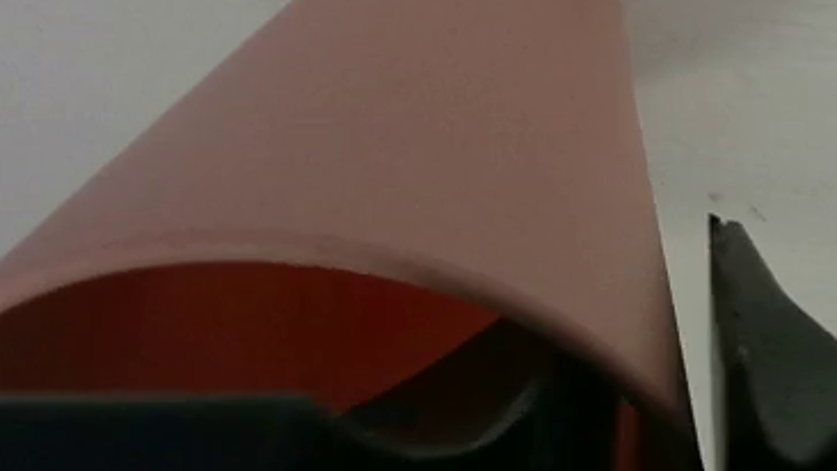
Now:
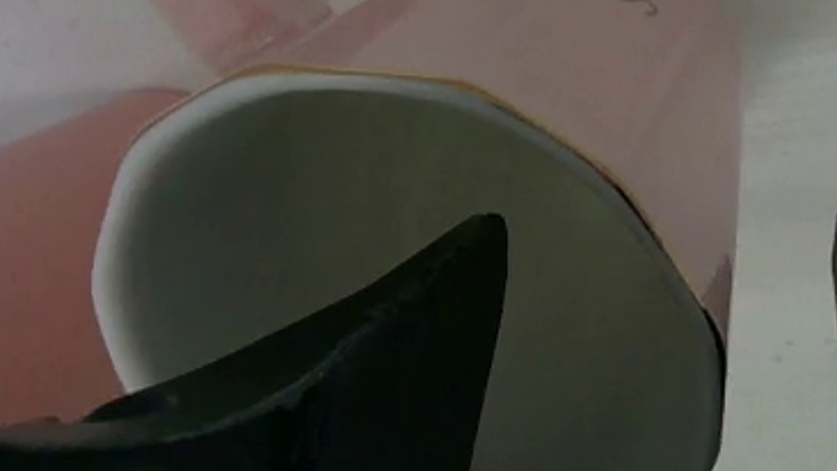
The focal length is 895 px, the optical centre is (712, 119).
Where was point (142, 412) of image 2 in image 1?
on the gripper
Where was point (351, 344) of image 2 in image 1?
on the gripper
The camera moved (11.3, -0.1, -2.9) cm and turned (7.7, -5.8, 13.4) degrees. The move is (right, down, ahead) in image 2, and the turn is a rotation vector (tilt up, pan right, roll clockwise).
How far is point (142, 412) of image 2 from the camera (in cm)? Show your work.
Same point in image 1: it moves with the camera, so can't triangulate
Estimated depth ≈ 7.6 cm
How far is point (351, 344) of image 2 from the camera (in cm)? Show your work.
Same point in image 1: it moves with the camera, so can't triangulate
Estimated depth ≈ 9.0 cm
